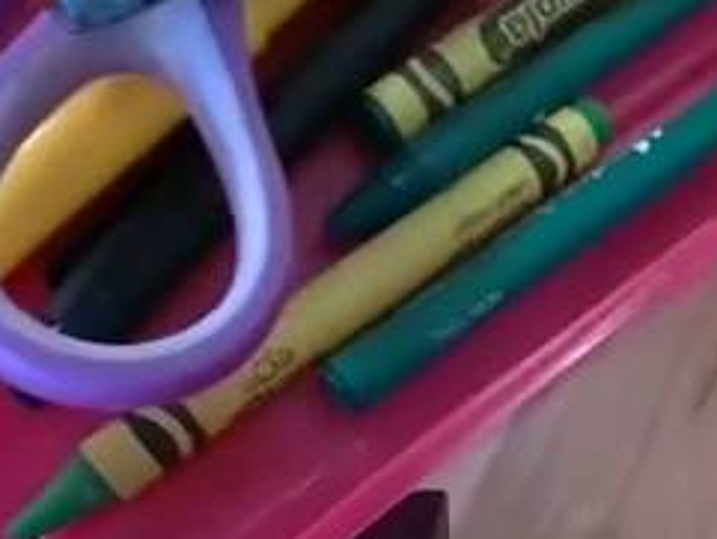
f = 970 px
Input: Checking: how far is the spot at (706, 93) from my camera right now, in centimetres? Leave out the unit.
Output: 13.6
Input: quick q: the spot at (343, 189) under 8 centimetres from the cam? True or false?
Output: false
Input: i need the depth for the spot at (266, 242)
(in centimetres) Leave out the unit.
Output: 9.6
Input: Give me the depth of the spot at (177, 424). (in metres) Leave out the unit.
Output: 0.118
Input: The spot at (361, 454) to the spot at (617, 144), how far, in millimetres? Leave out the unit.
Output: 56
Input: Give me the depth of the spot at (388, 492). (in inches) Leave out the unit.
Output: 4.8
